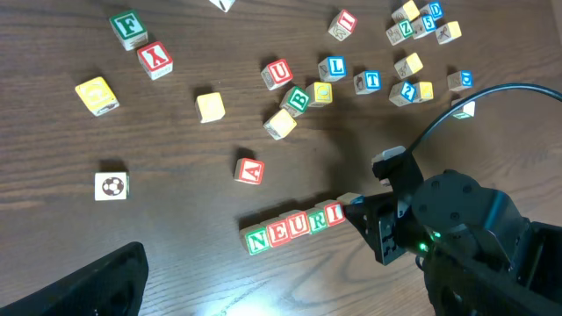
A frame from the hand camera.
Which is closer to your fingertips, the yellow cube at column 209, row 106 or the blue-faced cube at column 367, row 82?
The yellow cube
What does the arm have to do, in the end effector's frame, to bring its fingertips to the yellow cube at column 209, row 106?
9.4 cm to the left, then 2.9 cm down, then 28.5 cm forward
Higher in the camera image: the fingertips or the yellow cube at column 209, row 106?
The yellow cube at column 209, row 106
